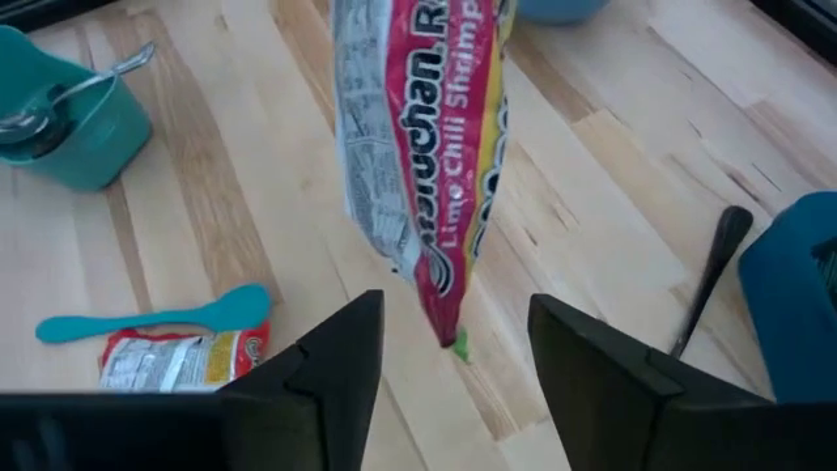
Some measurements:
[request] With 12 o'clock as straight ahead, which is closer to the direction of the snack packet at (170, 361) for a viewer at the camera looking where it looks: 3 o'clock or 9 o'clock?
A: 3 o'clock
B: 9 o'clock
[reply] B
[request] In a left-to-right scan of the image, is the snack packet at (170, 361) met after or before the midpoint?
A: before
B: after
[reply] A
